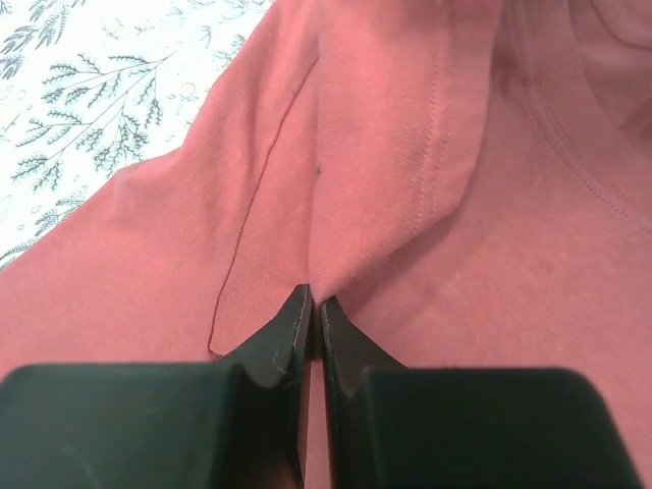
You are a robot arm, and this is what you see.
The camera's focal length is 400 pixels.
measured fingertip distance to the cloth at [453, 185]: 7 cm
